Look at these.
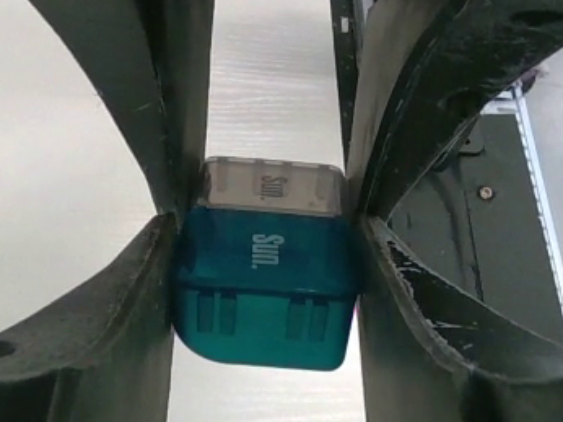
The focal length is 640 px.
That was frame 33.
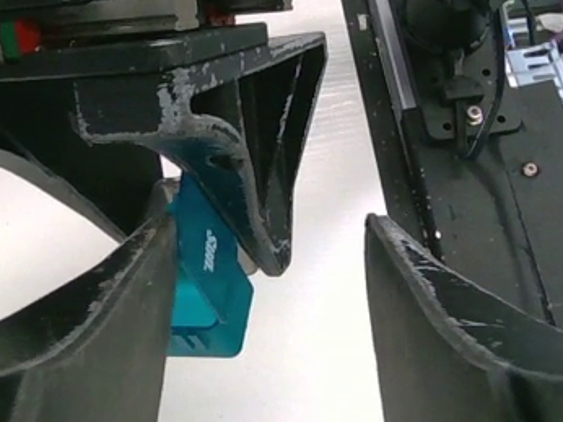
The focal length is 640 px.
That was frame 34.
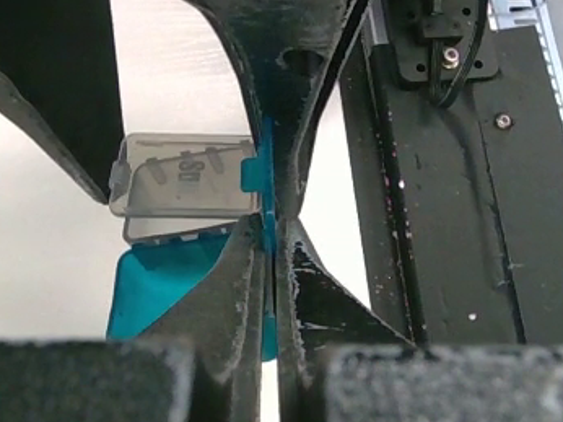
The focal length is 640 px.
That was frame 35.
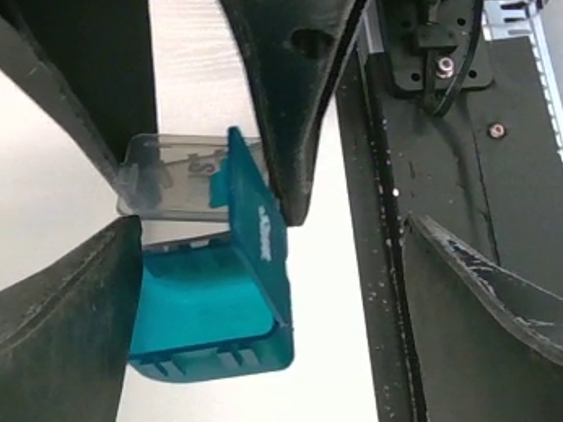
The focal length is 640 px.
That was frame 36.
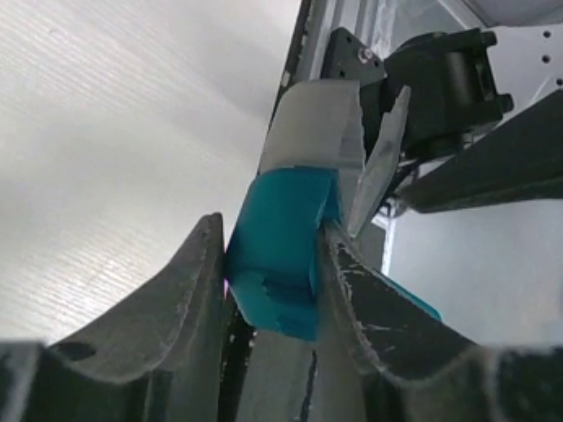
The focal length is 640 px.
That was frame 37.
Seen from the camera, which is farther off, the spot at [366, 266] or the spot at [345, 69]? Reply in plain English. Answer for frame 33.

The spot at [345, 69] sits farther back.

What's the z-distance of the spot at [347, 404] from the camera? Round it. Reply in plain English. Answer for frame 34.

The spot at [347, 404] sits about 0.40 meters away.

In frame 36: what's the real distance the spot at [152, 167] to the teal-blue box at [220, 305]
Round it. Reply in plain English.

Around 0.04 meters, point to point.

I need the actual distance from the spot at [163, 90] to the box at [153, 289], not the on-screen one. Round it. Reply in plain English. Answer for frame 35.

It comes to 0.28 meters.

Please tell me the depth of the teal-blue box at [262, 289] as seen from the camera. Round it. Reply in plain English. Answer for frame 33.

That's 0.14 meters.

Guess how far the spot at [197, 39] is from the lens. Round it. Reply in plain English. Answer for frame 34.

Approximately 0.12 meters.

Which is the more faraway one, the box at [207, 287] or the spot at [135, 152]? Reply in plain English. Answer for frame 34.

That's the spot at [135, 152].

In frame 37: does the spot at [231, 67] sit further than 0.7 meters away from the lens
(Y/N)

N

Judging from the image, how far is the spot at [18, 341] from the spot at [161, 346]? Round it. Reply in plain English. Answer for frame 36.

Somewhere around 0.07 meters.

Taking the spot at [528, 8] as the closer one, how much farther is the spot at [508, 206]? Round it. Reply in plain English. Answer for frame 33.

Approximately 0.39 meters.

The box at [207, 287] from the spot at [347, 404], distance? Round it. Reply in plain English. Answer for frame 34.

Straight line: 0.25 meters.

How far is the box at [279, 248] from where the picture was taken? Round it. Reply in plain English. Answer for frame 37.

Somewhere near 0.13 meters.

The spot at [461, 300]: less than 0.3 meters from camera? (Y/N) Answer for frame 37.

N

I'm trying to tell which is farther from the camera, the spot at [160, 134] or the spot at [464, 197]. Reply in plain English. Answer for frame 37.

Probably the spot at [160, 134].

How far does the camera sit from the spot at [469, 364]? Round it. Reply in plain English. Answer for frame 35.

Close to 0.03 meters.

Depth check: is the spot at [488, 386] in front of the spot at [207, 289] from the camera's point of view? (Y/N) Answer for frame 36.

Y

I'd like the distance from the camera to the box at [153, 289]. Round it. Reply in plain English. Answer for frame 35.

Estimated at 0.15 meters.

